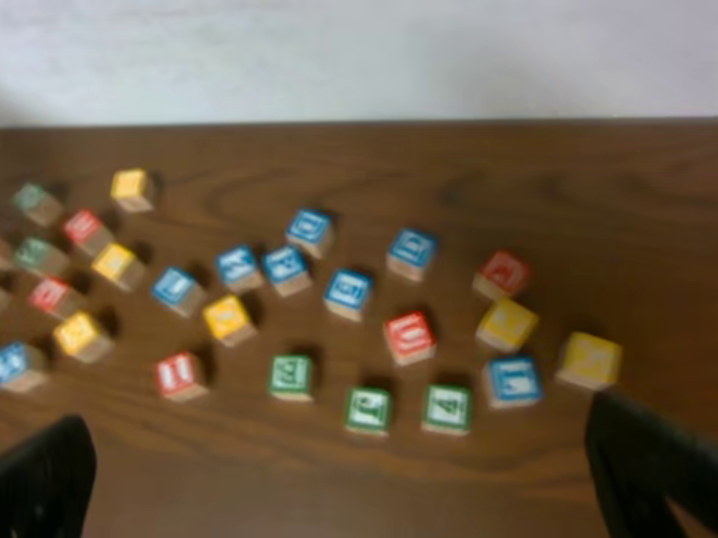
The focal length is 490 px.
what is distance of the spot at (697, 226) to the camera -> about 17.2 inches
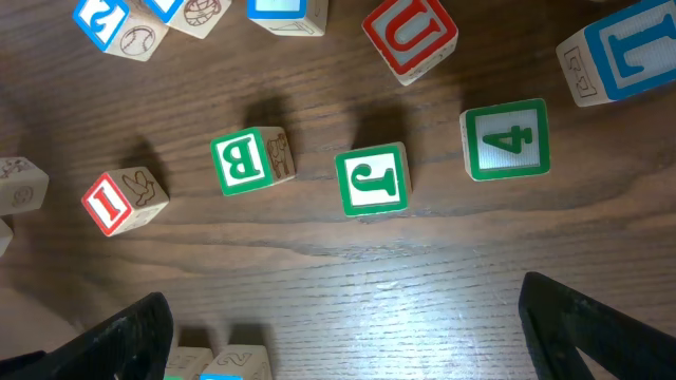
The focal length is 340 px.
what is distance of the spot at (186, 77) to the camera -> about 8.2 inches
